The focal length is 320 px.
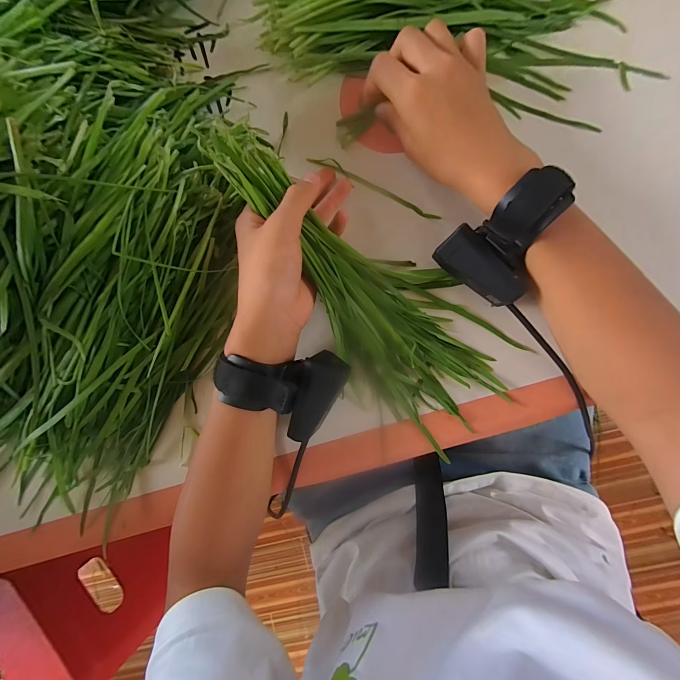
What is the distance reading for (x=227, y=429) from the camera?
0.23 m

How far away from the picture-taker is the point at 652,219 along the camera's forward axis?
263 mm

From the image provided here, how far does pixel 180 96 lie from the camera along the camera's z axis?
27.4 centimetres

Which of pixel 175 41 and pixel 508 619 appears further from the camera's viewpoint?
pixel 175 41

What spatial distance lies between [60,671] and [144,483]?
61.8 centimetres

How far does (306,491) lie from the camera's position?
1.392 ft

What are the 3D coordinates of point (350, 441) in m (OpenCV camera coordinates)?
(0.009, 0.089, 0.280)

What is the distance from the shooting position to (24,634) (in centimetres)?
56.3

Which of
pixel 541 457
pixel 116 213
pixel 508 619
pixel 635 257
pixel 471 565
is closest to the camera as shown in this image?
pixel 508 619

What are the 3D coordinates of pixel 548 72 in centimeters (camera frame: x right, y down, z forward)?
(17.7, -22.7, 27.1)

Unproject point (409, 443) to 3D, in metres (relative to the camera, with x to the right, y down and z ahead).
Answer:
(0.059, 0.088, 0.272)

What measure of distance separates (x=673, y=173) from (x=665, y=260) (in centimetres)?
7.3

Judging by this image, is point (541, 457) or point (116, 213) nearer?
point (116, 213)

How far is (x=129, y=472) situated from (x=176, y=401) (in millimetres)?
77

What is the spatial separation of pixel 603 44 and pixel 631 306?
9.42 inches

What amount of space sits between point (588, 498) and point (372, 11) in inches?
20.51

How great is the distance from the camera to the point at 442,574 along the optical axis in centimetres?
29.2

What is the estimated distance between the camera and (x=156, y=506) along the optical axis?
0.29 m

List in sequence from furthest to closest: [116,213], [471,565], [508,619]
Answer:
[471,565]
[116,213]
[508,619]

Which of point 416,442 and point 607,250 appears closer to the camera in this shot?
point 607,250

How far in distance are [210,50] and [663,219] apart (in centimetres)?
43.3

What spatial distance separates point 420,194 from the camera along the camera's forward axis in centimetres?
27.7

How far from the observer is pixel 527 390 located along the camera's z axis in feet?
0.86
